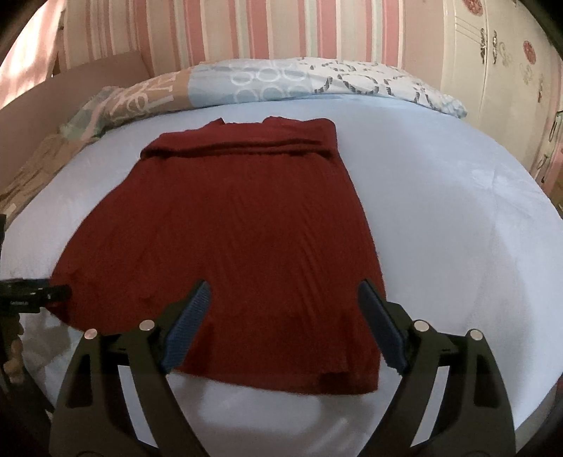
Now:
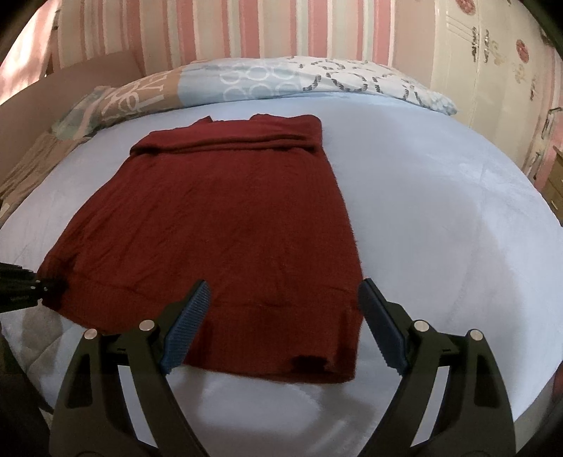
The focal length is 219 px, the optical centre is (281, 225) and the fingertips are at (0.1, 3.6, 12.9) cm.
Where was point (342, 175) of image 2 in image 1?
[359, 181]
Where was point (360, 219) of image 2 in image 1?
[378, 228]
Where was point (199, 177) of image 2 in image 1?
[211, 182]
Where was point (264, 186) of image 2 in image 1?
[278, 192]
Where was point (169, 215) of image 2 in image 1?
[183, 222]
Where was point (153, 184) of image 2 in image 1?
[164, 189]
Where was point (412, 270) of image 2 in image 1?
[428, 281]
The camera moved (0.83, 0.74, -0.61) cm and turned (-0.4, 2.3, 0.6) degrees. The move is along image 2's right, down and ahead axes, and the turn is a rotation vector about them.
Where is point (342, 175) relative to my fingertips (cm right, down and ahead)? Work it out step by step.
Match in image 1: (359, 181)
Lens distortion: small
Without the rotation = (359, 181) rotated by (0.4, -2.3, -0.6) degrees = (349, 179)
Parallax in x = 349 - 342 = 7 px, too small to triangulate
Estimated depth ≈ 31.1 cm
Right of the camera ≈ 9.2 cm
Down from the camera ≈ -7.5 cm
Offset = (right, down, depth) - fingertips = (9.2, -7.5, 31.1) - (0.1, 3.6, 12.9) = (9.1, -11.1, 18.2) cm
Would the fingertips close on that exact spot? no
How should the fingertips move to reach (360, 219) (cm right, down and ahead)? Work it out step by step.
Match in image 1: (378, 228)
Lens distortion: small
Without the rotation = (378, 228) rotated by (0.4, -2.3, -0.6) degrees = (368, 225)
Parallax in x = 368 - 360 = 8 px, too small to triangulate
Estimated depth ≈ 24.0 cm
Right of the camera ≈ 9.0 cm
Down from the camera ≈ -0.6 cm
Offset = (right, down, depth) - fingertips = (9.0, -0.6, 24.0) - (0.1, 3.6, 12.9) = (8.9, -4.2, 11.1) cm
Would the fingertips close on that exact spot? no
